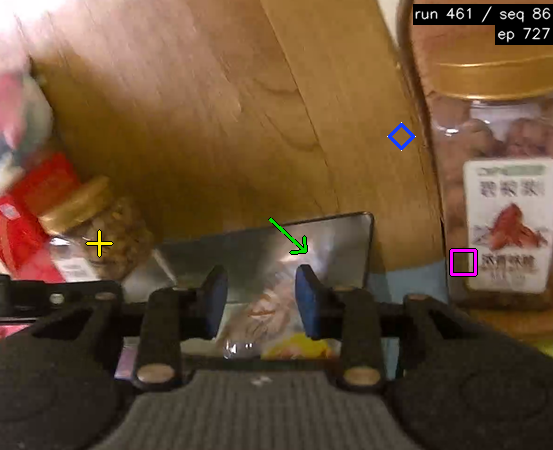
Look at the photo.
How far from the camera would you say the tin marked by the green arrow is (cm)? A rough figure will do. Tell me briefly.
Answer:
Roughly 23 centimeters from the viewpoint.
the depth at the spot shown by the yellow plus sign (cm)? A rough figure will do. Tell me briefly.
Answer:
Somewhere near 30 centimeters.
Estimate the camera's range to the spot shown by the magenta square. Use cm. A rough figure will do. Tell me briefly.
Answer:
Depth: 19 centimeters.
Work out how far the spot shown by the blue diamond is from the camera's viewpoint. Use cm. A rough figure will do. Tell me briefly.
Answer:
Roughly 27 centimeters.
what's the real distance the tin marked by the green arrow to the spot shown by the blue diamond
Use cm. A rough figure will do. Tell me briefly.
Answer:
Around 13 centimeters, point to point.
